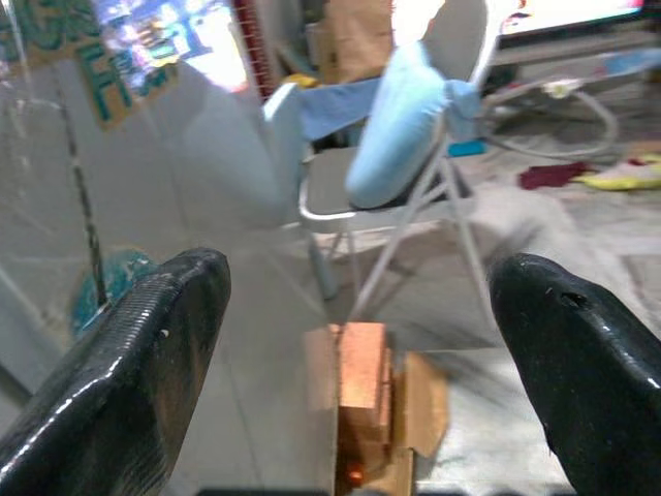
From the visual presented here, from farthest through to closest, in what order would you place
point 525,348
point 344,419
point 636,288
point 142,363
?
point 636,288, point 344,419, point 525,348, point 142,363

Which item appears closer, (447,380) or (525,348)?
(525,348)

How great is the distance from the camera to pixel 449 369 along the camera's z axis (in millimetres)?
973

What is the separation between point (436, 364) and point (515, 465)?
26.5cm

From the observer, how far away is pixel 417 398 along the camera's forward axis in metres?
0.856

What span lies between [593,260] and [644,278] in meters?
0.127

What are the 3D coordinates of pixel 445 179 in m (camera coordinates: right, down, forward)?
(0.207, -0.126, 0.792)

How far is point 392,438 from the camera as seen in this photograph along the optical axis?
82.5 centimetres

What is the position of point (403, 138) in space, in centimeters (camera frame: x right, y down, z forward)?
(11.5, -18.1, 71.4)

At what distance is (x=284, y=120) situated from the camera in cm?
89.3

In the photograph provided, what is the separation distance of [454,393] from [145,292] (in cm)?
95.4

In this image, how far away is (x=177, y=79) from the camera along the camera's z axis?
13.08 inches

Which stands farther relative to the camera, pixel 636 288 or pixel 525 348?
pixel 636 288

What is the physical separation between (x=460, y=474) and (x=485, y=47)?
0.751 metres

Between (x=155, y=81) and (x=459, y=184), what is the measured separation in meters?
0.716

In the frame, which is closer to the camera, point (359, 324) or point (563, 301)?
point (563, 301)

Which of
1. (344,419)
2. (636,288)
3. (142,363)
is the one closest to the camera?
(142,363)

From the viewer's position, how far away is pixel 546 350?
0.079 meters

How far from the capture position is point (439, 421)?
2.818 feet

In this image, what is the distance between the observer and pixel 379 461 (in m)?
0.804

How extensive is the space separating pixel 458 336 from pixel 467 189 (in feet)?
1.240

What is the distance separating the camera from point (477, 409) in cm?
88.2

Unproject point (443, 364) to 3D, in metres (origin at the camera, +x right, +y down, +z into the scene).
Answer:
(0.253, 0.274, 0.987)
